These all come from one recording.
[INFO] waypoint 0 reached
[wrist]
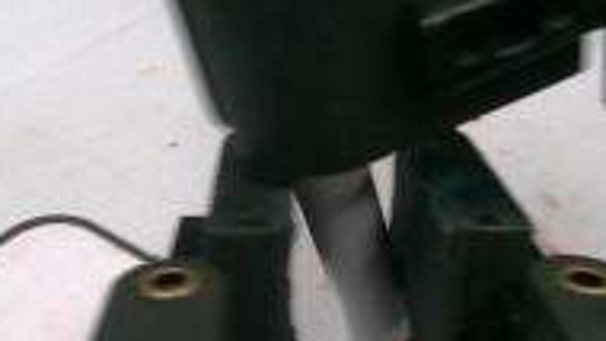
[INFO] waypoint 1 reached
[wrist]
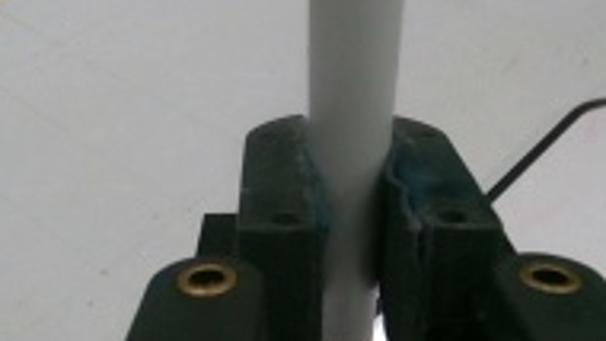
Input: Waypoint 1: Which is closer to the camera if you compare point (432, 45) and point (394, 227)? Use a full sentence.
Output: Comparing point (432, 45) and point (394, 227), the smaller distance from the camera belongs to point (394, 227).
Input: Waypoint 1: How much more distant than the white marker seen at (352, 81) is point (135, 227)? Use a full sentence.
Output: Compared with the white marker seen at (352, 81), point (135, 227) is farther from the lens by 10.0 centimeters.
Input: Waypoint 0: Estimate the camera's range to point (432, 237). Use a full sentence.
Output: From where the picture was taken, point (432, 237) is about 8.7 centimeters away.
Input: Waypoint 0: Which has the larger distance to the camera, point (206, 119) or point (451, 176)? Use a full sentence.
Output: Of point (206, 119) and point (451, 176), the more distant from the viewpoint is point (206, 119).
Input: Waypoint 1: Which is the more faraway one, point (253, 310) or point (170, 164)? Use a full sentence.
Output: Of the two, point (253, 310) and point (170, 164), the farther is point (170, 164).
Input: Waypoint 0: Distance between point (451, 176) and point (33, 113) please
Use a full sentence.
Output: Measured point to point, point (451, 176) and point (33, 113) are 23.2 centimeters apart.
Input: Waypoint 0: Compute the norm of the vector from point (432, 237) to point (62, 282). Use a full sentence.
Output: A string stretched from point (432, 237) to point (62, 282) would measure 15.7 centimeters.
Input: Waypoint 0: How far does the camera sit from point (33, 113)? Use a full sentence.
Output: Point (33, 113) has a depth from the camera of 28.4 centimeters.
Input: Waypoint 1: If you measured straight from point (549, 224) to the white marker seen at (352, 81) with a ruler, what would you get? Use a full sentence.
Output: Measured in 3D, the distance from point (549, 224) to the white marker seen at (352, 81) is 11.3 centimeters.
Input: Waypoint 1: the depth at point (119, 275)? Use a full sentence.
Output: Looking through the camera, point (119, 275) is about 17.6 centimeters away.
